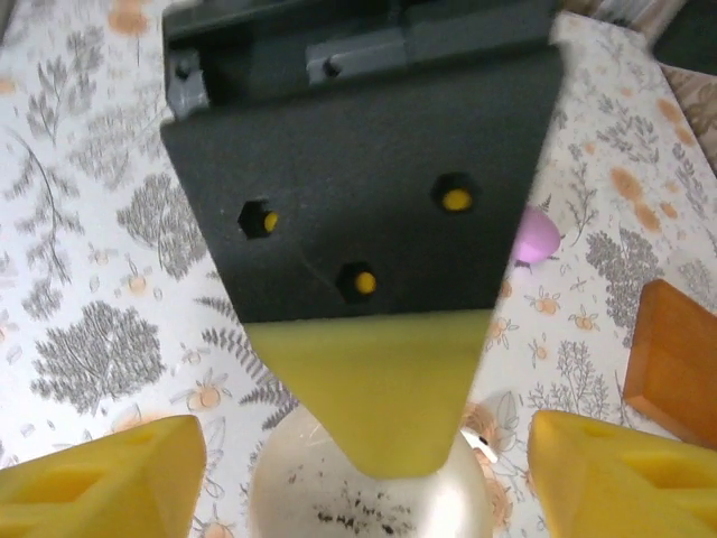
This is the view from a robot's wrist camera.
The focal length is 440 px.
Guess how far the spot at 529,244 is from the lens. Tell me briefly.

33.9 cm from the camera.

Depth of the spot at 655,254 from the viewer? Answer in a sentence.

Its depth is about 41.9 cm.

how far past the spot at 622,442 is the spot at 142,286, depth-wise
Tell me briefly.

About 18.6 cm.

